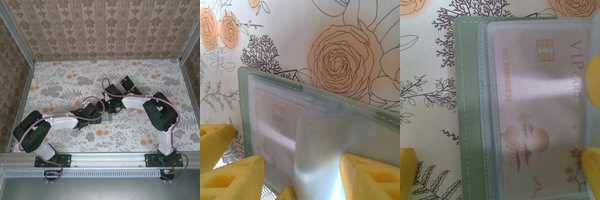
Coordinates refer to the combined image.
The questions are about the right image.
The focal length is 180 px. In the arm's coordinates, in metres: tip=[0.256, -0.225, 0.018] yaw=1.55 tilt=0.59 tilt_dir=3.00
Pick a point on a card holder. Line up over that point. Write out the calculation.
Card holder: at (468, 116)
Spot straight below the gripper: (506, 155)
Gap right in the picture ≈ -0.018 m
Gap up in the picture ≈ 0.020 m
Picture right, in the arm's axes = (cos(yaw), sin(yaw)) = (cos(1.55), sin(1.55)) = (0.021, 1.000)
Picture up, in the arm's axes = (-sin(yaw), cos(yaw)) = (-1.000, 0.021)
Move = gap right · picture right + gap up · picture up = -0.018 · (0.021, 1.000) + 0.020 · (-1.000, 0.021) = (-0.020, -0.018) m
Goal = tip + move = (0.256, -0.225) + (-0.020, -0.018) = (0.236, -0.243) m
Length of the move = √((-0.020)² + (-0.018)²) = 0.027 m
Lined up to begin with (within 0.02 m)? 0.027 ≥ 0.02, so no
